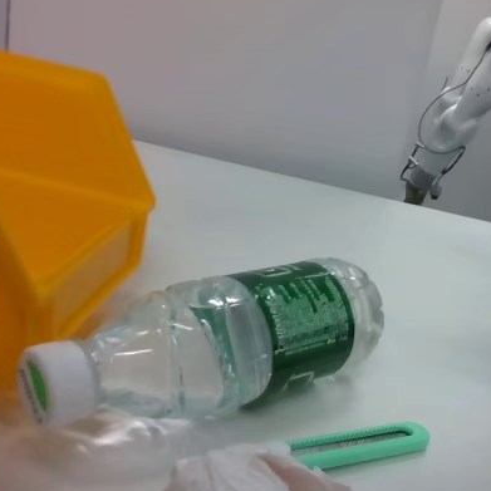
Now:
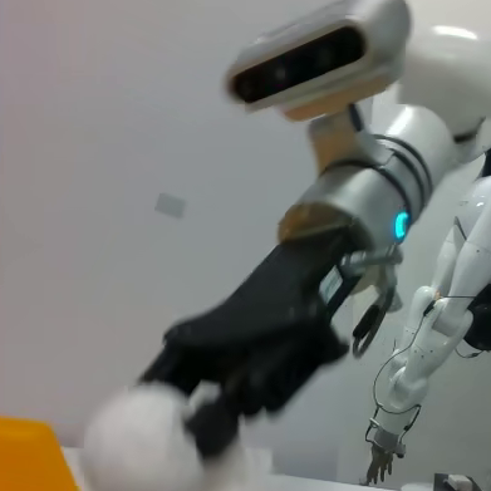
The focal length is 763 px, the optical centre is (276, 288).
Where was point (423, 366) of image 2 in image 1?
[477, 105]
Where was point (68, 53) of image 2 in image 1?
out of view
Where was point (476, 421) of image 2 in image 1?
out of view
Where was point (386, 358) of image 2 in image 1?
[435, 96]
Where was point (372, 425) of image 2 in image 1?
[410, 164]
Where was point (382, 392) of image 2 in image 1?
[426, 131]
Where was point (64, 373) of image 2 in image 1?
[107, 51]
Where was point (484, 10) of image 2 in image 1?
out of view
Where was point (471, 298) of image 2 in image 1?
out of view
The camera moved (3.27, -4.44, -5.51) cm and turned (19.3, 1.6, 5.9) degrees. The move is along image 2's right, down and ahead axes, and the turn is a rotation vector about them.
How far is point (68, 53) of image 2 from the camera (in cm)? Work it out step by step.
Same point in image 1: out of view, so can't triangulate
Estimated depth ~ 81.2 cm
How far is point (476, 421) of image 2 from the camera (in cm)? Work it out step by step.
Same point in image 1: out of view, so can't triangulate
Estimated depth ~ 255.7 cm
